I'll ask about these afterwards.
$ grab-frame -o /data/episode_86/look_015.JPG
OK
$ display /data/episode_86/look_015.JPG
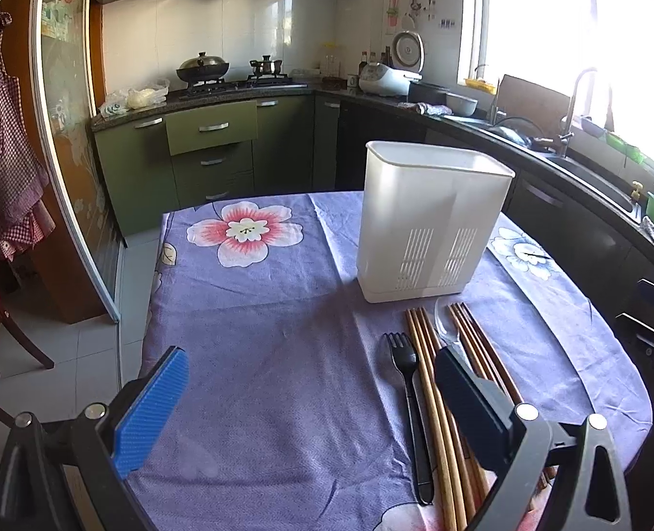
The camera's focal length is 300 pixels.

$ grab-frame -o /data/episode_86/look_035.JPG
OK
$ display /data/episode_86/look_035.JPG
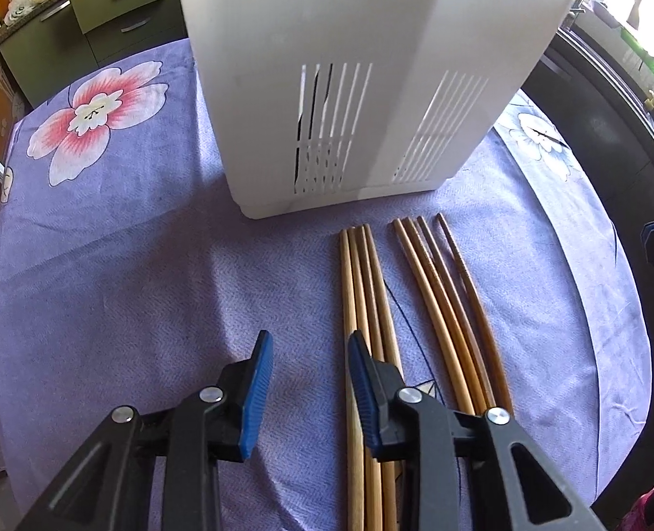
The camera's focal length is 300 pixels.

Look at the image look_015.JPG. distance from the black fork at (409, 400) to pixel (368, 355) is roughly 5.7 centimeters
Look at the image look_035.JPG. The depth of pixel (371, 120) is 10.5 centimeters.
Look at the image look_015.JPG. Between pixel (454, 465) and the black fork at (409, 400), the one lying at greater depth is the black fork at (409, 400).
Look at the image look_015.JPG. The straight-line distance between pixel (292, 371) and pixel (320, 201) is 32.0 centimeters.
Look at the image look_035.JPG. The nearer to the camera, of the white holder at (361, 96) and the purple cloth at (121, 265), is the white holder.
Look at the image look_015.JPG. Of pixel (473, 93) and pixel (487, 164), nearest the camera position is pixel (487, 164).
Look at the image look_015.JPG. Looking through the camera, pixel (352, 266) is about 36.4 centimeters away.
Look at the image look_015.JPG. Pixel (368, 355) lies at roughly 26.2 centimeters from the camera.
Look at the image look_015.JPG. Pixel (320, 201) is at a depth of 49.3 centimeters.
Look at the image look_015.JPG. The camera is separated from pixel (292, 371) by 24.5 centimeters.
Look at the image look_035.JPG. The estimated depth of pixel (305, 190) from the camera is 14.2 centimeters.
